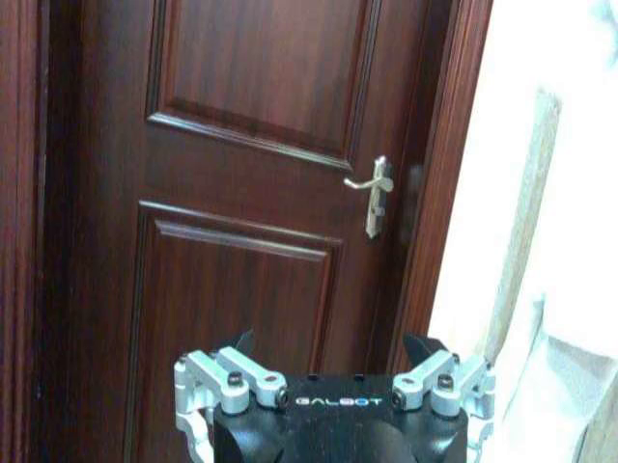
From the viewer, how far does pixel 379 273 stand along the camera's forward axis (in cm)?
80.1

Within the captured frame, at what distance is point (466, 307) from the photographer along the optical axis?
0.764 m

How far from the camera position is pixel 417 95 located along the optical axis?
2.403ft

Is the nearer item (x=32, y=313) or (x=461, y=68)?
(x=32, y=313)

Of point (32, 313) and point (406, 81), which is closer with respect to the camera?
point (32, 313)

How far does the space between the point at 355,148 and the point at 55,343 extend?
0.707 metres

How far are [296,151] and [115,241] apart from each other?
41.5cm

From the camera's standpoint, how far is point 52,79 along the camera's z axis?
1.758 ft

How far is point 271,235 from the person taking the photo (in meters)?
0.736

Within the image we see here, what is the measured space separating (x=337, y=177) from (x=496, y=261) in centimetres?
41.4

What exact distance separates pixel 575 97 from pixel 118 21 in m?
0.997

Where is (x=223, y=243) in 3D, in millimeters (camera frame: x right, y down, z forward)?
(-202, 14, 716)

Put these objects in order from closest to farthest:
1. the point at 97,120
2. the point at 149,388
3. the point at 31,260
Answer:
the point at 31,260
the point at 97,120
the point at 149,388

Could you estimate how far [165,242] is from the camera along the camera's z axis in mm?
690

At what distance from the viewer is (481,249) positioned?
2.446ft

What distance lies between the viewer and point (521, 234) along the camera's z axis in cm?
76.2

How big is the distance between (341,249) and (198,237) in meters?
0.333

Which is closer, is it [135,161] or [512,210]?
[135,161]

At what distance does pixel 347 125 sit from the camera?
2.400 ft

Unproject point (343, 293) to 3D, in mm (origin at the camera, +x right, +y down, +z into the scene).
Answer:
(77, 110, 797)

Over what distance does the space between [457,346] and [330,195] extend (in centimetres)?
41.7

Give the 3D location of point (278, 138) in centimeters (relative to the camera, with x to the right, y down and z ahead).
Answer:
(-7.6, -16.2, 70.5)

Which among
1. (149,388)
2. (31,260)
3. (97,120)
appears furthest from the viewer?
(149,388)
